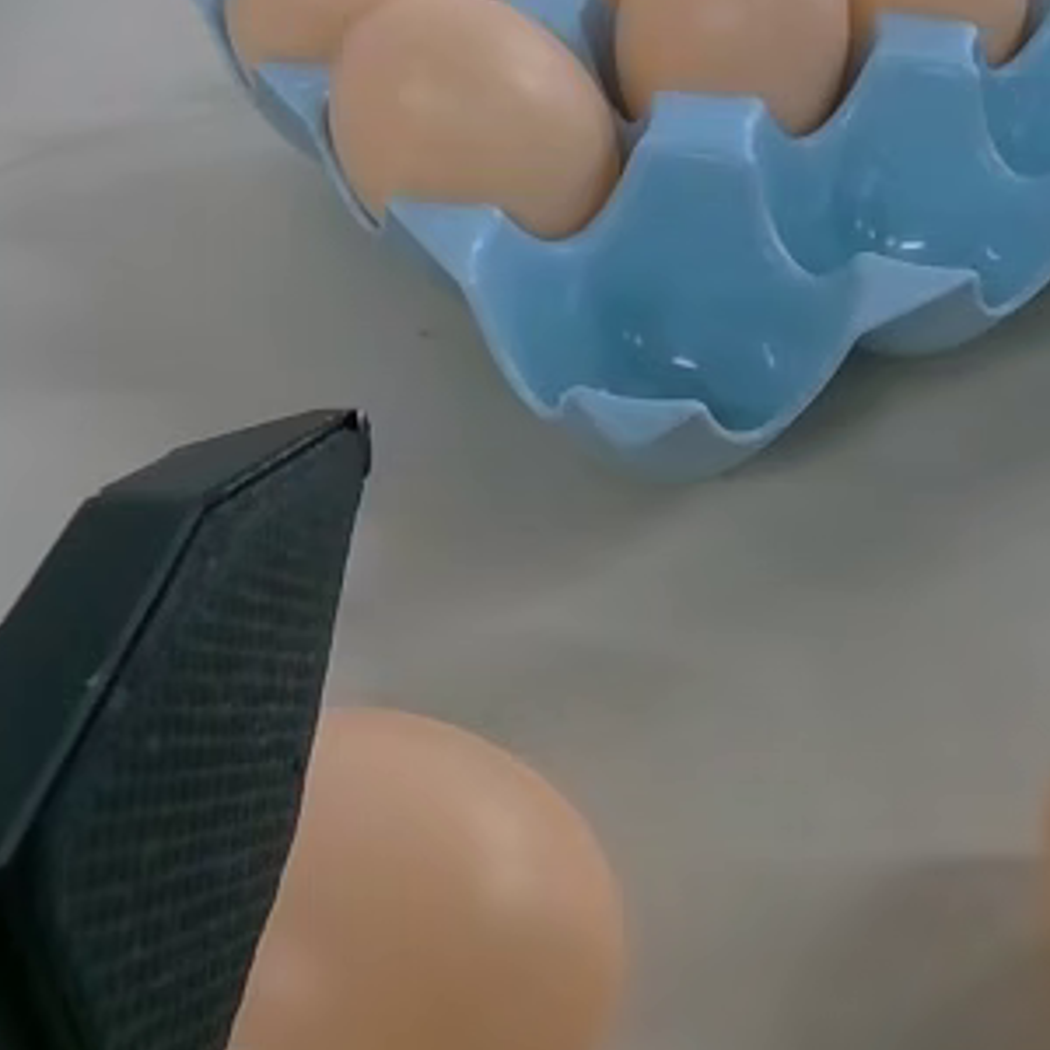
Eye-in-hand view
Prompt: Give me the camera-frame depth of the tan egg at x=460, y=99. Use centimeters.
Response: 19.1 cm.

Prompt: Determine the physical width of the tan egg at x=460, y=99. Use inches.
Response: 1.6 in.

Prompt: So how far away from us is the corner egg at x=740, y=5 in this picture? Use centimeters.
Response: 21.1 cm.

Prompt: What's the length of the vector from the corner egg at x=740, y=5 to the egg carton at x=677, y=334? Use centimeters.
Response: 5.4 cm.

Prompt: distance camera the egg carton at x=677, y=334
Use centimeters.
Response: 19.4 cm.

